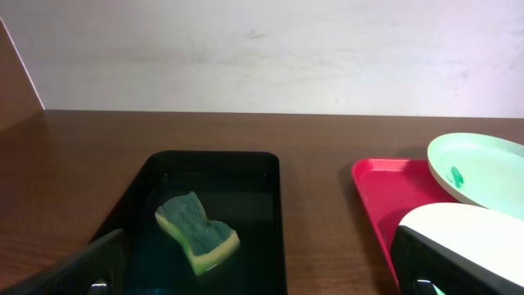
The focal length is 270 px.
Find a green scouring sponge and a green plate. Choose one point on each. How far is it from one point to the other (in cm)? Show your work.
Green scouring sponge: at (208, 240), depth ≈ 27.3 cm
Green plate: at (476, 160), depth ≈ 42.3 cm
Gap across the image ≈ 40.6 cm
Depth gap = 42.3 − 27.3 = 15.0 cm
Straight-line distance = √(gap across the image² + depth gap²) = √(40.6² + 15.0²) = 43.3 cm
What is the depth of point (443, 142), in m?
0.44
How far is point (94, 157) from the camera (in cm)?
45.8
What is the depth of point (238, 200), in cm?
36.0
